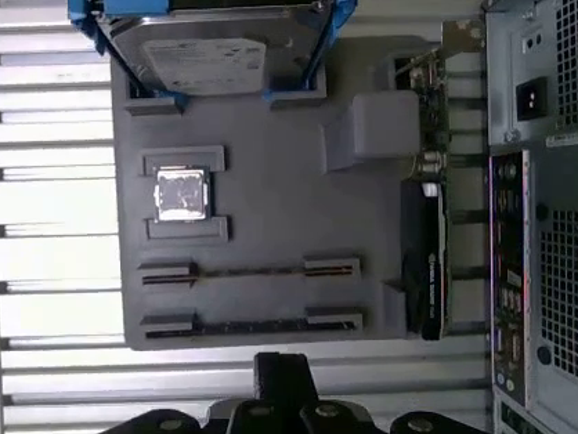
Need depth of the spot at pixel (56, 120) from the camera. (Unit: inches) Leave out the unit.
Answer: 14
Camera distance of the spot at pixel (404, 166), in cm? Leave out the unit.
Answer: 38
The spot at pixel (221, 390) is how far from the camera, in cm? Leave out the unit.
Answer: 38
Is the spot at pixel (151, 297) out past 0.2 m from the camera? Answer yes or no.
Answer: Yes.
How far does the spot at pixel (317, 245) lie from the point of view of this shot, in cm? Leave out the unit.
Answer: 38
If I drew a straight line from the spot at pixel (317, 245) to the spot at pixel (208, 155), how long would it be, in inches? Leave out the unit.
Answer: 4
